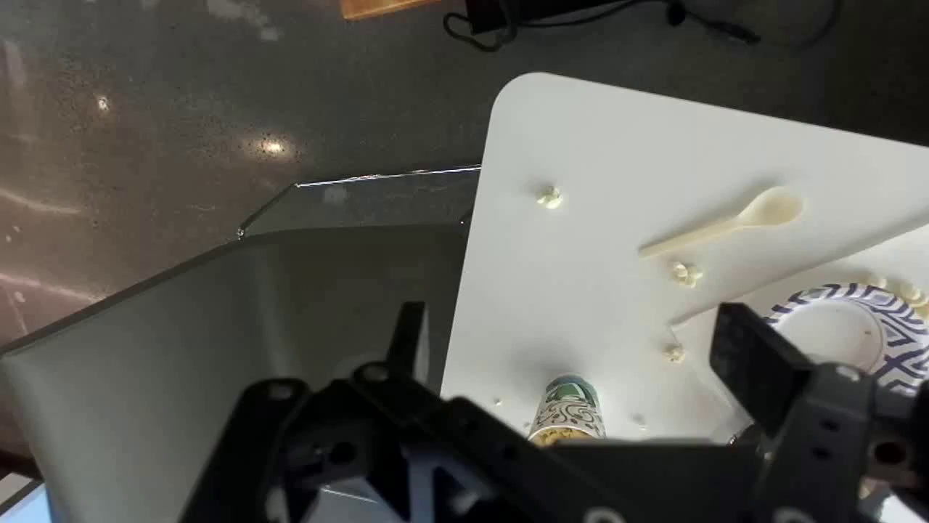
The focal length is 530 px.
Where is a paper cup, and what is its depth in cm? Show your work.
Pixel: (569, 420)
Opposite edges: (537, 412), (599, 404)
Apparent span = √((599 − 537)² + (412 − 404)²) = 63 px
Physical span ≈ 6.7 cm
Depth = focal length × physical span ÷ apparent span = 530 × 6.7 ÷ 63 = 56.4 cm
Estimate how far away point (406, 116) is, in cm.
140.8
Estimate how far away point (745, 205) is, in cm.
50.4
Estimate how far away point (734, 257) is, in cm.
52.3
